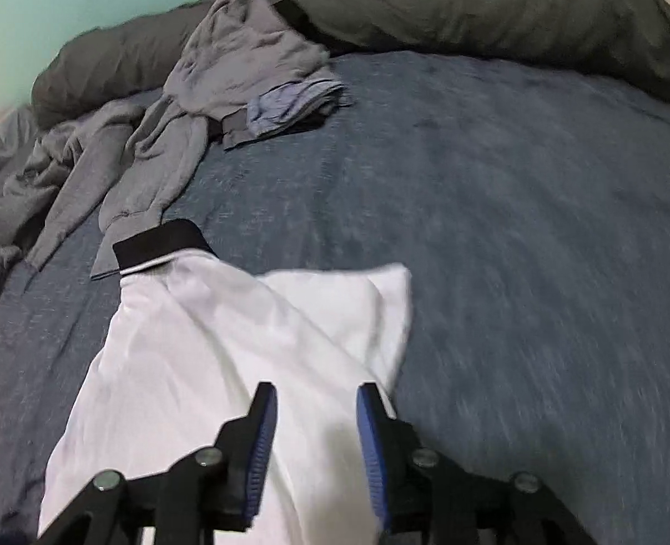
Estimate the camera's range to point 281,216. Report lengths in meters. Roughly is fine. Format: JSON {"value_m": 0.31}
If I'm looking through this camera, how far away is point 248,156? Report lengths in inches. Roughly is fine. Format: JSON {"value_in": 16}
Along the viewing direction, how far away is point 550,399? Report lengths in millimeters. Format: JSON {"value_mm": 173}
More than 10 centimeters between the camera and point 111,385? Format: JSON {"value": true}
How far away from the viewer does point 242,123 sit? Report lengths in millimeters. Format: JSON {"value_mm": 432}
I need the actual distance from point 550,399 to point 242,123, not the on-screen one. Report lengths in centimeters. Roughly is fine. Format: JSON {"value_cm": 47}
